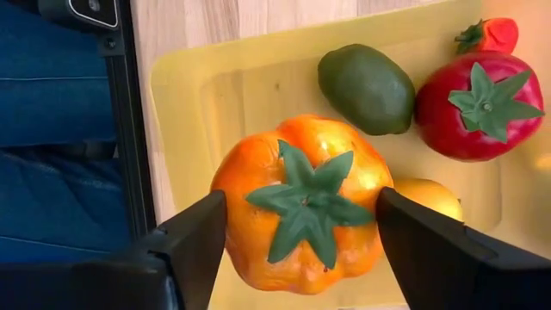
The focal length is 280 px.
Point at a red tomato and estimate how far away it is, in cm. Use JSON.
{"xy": [479, 112], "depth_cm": 15.9}
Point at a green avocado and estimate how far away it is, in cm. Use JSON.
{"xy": [366, 85], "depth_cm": 18.1}
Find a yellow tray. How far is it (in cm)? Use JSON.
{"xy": [232, 86], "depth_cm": 23.7}
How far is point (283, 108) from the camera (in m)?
0.236
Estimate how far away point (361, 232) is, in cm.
10.0
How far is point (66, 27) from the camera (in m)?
0.209
